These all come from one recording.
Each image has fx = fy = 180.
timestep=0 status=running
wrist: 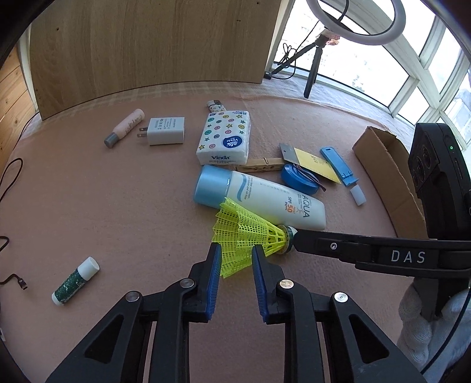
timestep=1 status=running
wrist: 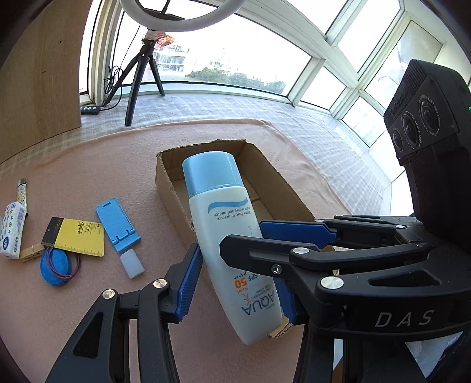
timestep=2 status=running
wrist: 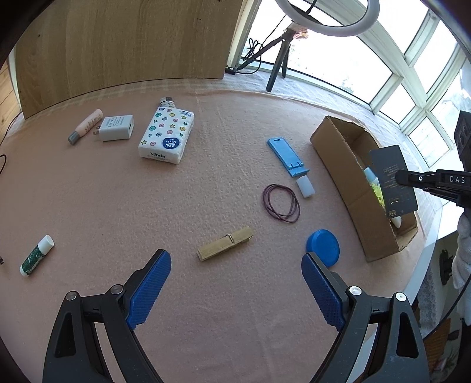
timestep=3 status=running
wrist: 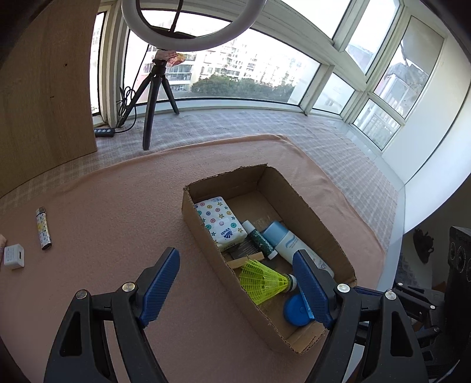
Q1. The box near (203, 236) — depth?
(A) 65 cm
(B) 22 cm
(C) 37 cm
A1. B

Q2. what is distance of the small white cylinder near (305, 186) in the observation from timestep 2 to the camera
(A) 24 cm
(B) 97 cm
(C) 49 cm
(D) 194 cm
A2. A

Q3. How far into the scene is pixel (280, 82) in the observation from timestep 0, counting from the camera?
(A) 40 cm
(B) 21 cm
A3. A

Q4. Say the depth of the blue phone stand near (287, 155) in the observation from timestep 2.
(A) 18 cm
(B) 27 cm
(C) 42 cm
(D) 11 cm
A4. B

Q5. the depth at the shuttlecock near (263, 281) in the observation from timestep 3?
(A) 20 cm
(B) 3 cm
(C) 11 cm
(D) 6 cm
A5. A

